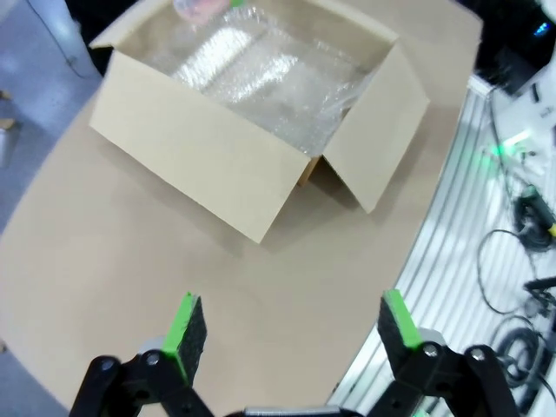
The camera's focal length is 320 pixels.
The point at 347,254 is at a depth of 44 centimeters.
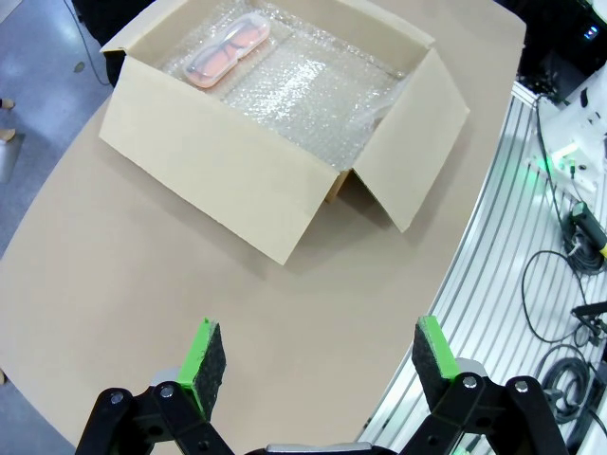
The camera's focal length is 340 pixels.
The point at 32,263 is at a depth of 41 centimeters.
